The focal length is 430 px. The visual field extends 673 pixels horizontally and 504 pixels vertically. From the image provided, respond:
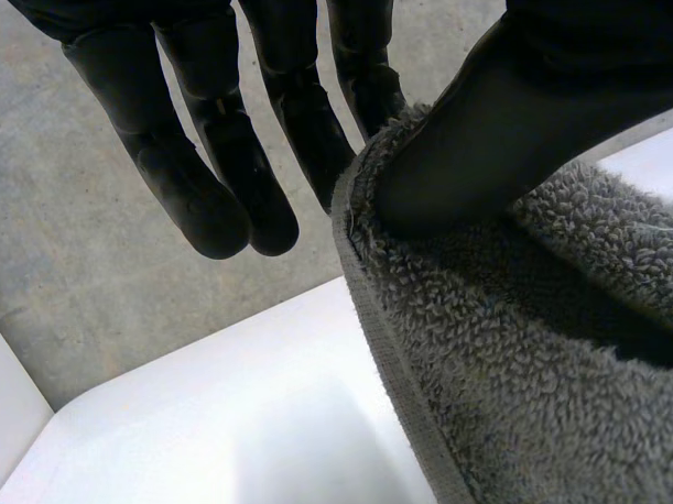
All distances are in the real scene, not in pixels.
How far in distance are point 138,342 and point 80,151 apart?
26.5 centimetres

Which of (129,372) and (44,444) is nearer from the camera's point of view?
(44,444)

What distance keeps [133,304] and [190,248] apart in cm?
10.9

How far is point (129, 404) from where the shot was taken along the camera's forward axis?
20.04 inches

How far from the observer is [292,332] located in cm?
53.1

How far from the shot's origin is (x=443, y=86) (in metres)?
0.65

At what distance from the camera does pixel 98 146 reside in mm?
544

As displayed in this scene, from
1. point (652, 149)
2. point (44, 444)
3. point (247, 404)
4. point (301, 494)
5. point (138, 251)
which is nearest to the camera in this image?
point (301, 494)

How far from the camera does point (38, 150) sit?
1.733 feet

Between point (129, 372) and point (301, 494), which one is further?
point (129, 372)

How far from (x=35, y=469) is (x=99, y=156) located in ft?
1.19

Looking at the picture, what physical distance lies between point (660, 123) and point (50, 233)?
0.98m

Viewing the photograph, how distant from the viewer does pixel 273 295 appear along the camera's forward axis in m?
0.64

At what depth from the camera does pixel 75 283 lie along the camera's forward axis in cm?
57.0

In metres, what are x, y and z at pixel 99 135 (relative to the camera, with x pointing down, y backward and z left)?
(-0.145, -0.542, 0.296)

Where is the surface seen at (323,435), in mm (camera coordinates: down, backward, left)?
(144, -335, 10)

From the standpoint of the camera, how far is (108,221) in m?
0.56

